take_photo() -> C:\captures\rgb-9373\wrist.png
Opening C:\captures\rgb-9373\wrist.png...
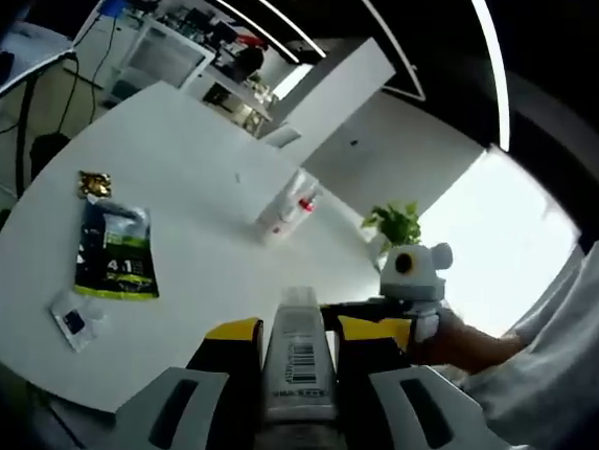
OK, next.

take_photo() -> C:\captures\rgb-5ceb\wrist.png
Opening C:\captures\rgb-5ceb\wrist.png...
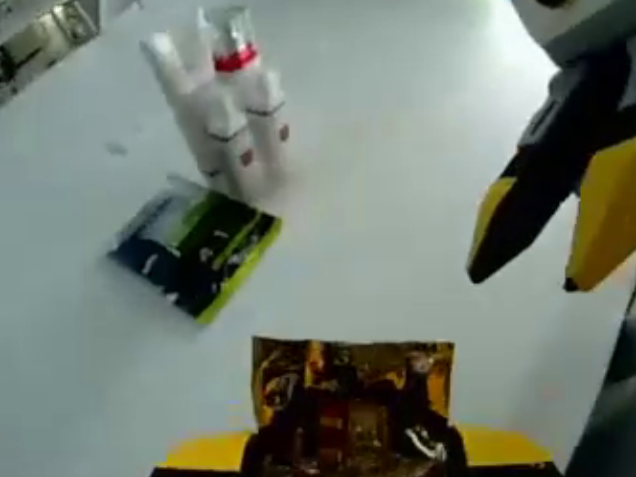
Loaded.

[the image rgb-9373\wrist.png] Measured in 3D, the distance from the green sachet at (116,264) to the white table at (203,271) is 14 centimetres.
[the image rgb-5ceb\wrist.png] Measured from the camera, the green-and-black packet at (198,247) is 35 centimetres away.
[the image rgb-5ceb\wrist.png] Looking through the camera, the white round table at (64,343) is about 32 centimetres away.
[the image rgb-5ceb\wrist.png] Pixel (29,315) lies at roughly 34 centimetres from the camera.
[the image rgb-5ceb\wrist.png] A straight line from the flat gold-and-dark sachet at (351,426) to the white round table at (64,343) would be 32 centimetres long.
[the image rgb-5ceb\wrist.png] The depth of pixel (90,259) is 37 centimetres.
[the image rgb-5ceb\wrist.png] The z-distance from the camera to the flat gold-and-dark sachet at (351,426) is 11 centimetres.
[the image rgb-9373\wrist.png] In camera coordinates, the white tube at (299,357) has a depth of 8 centimetres.
